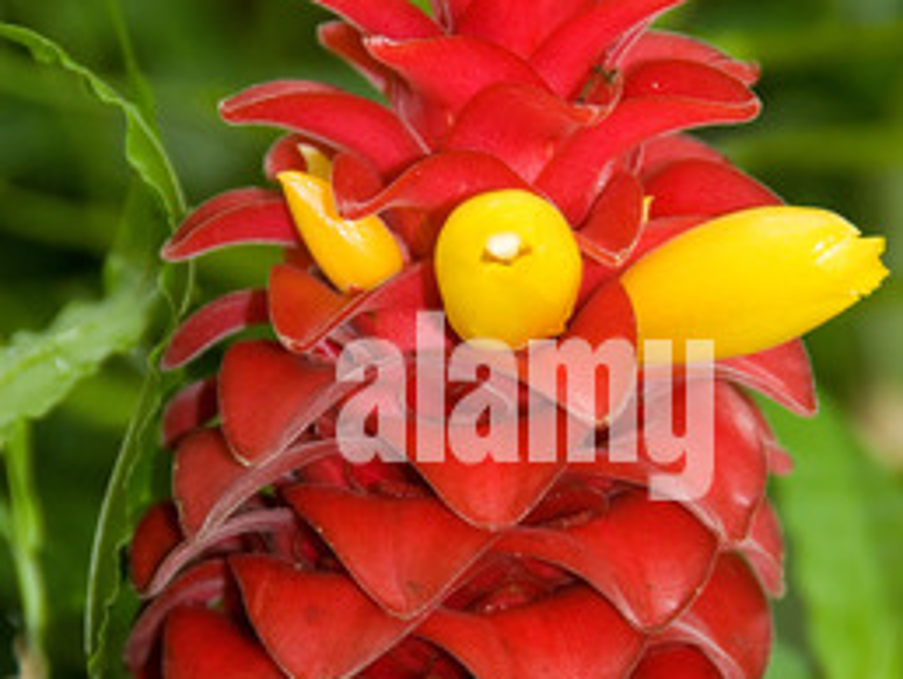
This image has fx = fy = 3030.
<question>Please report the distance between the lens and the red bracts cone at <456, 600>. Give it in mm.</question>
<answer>The range from the camera to the red bracts cone at <456, 600> is 359 mm.</answer>
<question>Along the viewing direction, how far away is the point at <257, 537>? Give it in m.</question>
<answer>Relative to the camera, the point at <257, 537> sits at a depth of 0.373 m.</answer>
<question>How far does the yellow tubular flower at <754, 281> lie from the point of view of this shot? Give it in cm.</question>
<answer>The z-distance from the camera to the yellow tubular flower at <754, 281> is 34.7 cm.</answer>
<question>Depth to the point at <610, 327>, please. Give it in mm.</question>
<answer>Relative to the camera, the point at <610, 327> sits at a depth of 348 mm.</answer>
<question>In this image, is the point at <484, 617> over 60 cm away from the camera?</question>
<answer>no</answer>
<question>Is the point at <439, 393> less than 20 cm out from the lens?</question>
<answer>no</answer>
